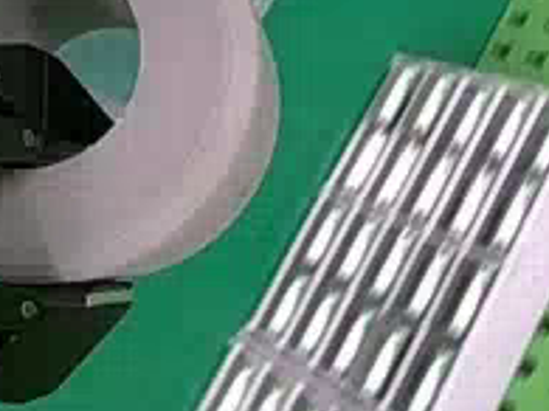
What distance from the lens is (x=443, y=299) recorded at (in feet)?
1.638

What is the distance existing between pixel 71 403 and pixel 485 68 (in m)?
0.593

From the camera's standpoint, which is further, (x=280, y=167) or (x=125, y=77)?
(x=280, y=167)

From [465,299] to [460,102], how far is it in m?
0.198

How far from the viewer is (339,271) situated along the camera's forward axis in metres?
0.572

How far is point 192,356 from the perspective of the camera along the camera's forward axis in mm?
582

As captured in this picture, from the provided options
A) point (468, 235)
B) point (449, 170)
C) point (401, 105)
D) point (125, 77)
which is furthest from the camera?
point (401, 105)

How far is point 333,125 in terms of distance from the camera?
61.3 cm

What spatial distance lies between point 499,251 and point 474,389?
0.424 feet

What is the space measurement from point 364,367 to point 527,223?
0.186 meters

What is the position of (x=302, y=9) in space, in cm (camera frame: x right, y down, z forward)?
(2.6, -17.1, 53.9)

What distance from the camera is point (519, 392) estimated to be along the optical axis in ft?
1.898

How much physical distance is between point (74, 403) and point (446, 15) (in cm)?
54.6

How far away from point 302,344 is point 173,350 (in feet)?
0.380

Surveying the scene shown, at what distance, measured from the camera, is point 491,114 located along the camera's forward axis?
0.546 metres

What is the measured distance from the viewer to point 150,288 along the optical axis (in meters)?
0.524

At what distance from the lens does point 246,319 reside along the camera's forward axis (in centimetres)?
61.6

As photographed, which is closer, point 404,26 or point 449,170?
point 449,170

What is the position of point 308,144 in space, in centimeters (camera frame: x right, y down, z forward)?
(3.5, -5.9, 59.9)

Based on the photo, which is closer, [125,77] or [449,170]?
[125,77]

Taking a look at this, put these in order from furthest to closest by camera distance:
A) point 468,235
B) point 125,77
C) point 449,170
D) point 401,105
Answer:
point 401,105
point 449,170
point 468,235
point 125,77

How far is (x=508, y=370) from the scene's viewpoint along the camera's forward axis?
57.0cm

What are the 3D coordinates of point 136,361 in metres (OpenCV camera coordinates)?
(-0.115, 0.133, 0.538)
